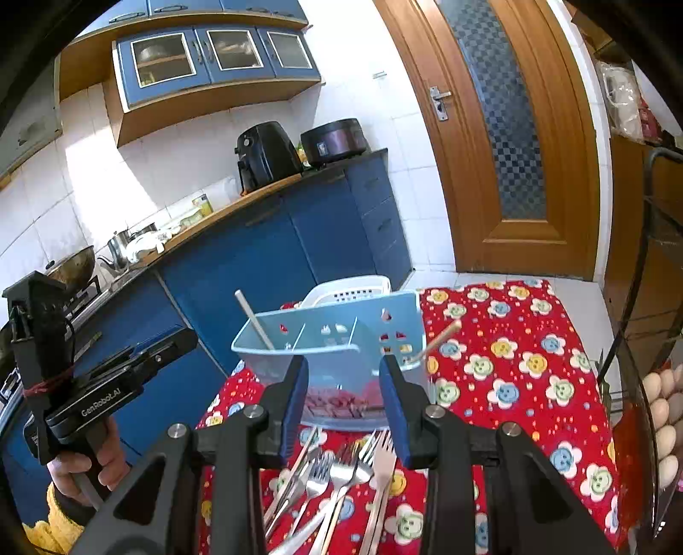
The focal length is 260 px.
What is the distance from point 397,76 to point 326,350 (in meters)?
1.416

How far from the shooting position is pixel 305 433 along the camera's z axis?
304 millimetres

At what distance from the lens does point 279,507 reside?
0.706 ft

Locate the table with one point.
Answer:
(512,342)

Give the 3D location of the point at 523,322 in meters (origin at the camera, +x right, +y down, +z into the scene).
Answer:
(0.270, 0.038, 0.322)

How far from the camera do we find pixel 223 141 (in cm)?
108.1

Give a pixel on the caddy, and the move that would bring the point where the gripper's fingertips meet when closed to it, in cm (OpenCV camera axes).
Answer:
(333,337), offset (-1.1, 0.9, 16.2)

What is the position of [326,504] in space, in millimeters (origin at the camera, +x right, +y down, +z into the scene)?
(-16, 217, 211)

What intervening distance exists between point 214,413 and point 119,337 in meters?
0.348

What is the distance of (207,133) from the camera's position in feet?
3.271

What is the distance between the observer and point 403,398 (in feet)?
0.287

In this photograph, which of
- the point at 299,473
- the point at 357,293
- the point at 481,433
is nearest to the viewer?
the point at 481,433

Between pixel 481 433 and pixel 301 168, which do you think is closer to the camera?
pixel 481 433

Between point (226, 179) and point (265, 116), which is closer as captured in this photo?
point (226, 179)

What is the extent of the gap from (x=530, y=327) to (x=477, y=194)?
1.081m

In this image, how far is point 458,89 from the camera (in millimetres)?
842

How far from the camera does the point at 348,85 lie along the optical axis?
1.108 meters

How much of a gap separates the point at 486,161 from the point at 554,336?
1.097 m

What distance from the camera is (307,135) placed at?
1118mm
